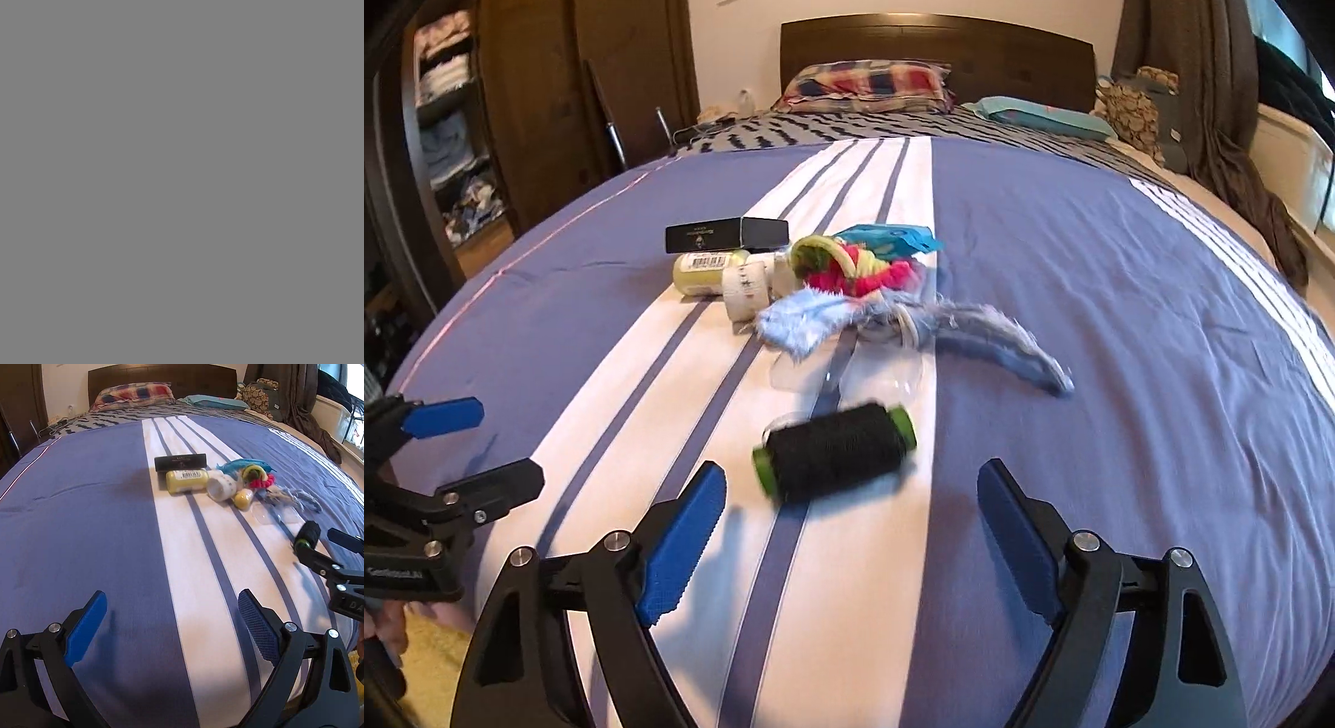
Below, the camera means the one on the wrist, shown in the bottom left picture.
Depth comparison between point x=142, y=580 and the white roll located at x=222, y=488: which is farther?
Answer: the white roll located at x=222, y=488
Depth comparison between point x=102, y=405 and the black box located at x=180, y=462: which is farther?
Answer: point x=102, y=405
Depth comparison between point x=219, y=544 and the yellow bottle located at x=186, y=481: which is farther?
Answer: the yellow bottle located at x=186, y=481
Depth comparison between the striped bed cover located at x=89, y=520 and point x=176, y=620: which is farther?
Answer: the striped bed cover located at x=89, y=520
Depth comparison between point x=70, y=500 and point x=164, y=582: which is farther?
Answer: point x=70, y=500
